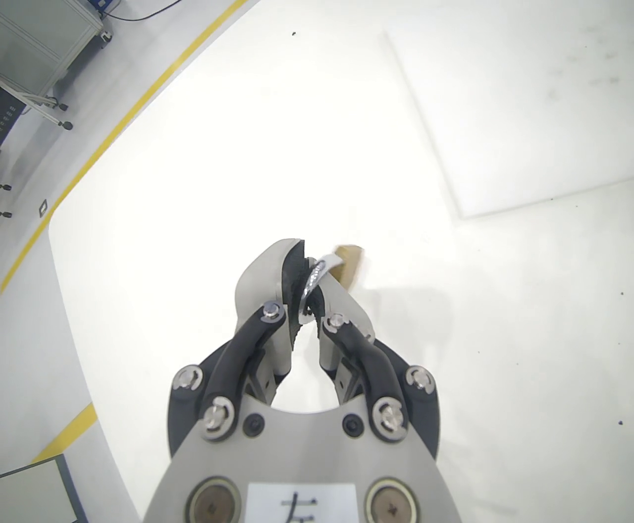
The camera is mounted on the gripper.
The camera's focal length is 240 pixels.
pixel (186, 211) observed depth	24 cm.
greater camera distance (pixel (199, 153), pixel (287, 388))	Pixel (199, 153).
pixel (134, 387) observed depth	23 cm.
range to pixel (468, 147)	17 cm.
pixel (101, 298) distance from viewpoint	26 cm.
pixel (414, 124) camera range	19 cm.
